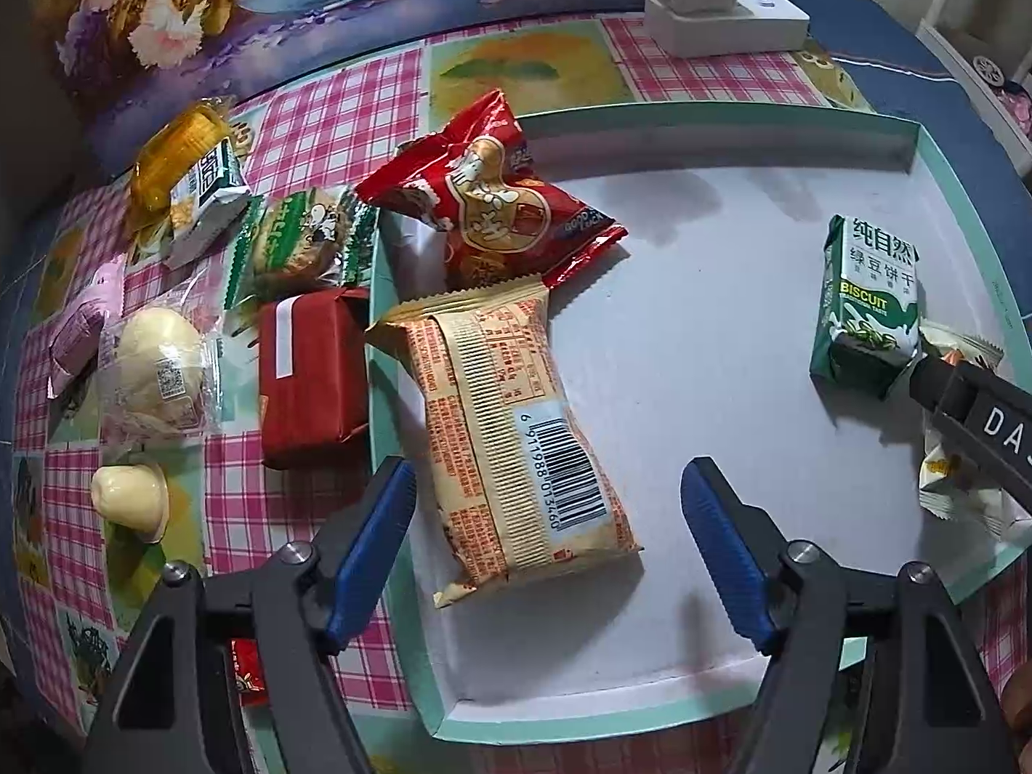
Query: the depth at the tray @ <727, 197> (mm)?
Result: 187 millimetres
Query: Please, the length of the barcode @ <561, 463> (mm)?
Result: 32 millimetres
Query: Which is closer: the barcode @ <561, 463>, the red foil-wrapped block @ <315, 400>?
Result: The barcode
